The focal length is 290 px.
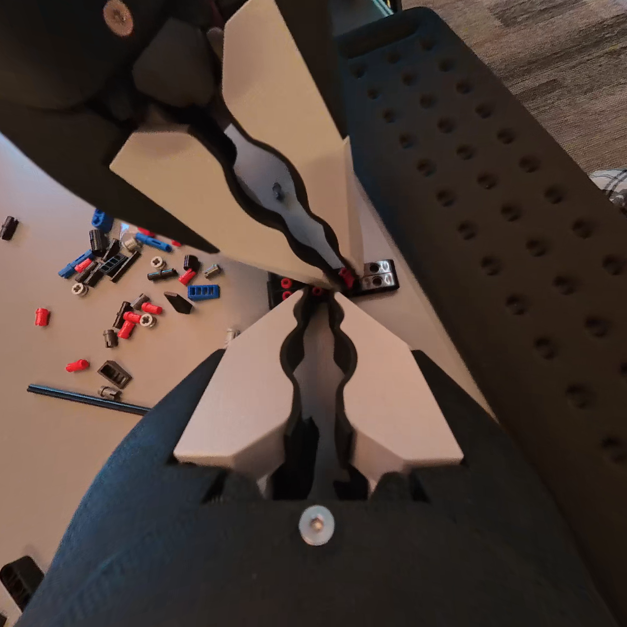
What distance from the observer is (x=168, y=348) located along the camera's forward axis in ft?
0.54

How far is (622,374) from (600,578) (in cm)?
7.8

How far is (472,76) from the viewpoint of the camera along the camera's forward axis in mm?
177

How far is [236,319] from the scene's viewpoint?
0.17 m

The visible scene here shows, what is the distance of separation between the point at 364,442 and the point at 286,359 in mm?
38

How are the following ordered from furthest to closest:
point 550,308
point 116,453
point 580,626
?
point 550,308
point 116,453
point 580,626

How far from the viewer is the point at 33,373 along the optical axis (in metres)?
0.17

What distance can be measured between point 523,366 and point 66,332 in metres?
0.24

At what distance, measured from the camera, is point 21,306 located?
18.4 centimetres

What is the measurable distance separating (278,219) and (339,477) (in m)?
0.12

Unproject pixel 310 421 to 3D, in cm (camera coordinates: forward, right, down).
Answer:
(14.2, -0.1, 5.4)

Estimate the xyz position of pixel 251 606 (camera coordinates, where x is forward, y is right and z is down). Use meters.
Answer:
(0.039, -0.009, 0.041)

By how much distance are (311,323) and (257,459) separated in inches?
3.88

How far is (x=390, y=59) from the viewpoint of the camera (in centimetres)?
19.0

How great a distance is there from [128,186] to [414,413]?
0.354 ft

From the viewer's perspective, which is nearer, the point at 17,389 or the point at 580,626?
the point at 580,626

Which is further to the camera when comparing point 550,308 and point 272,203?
point 272,203

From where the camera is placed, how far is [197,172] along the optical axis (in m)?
0.10

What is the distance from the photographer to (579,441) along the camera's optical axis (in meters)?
0.11

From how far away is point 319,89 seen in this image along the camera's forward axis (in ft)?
0.29

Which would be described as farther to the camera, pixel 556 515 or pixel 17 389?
pixel 17 389

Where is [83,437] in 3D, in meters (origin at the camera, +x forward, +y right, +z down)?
(0.152, -0.121, 0.066)

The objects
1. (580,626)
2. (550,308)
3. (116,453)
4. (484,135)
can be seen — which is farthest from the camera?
(484,135)
